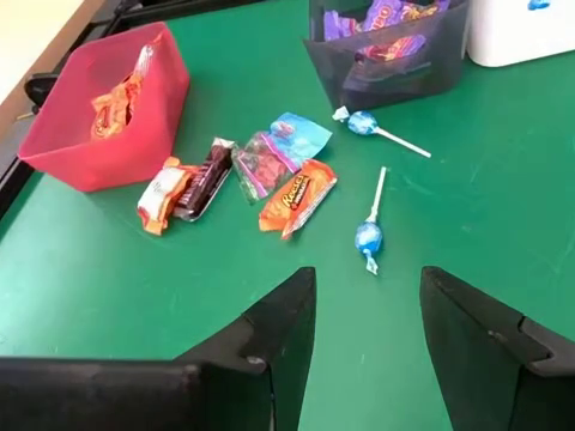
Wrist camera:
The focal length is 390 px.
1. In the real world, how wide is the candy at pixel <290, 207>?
32 millimeters
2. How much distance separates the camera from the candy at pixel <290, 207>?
306 millimeters
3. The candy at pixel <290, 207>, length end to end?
70 millimeters
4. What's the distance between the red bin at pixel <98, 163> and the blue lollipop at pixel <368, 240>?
267 millimeters
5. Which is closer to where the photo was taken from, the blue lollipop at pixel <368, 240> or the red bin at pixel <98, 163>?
The blue lollipop
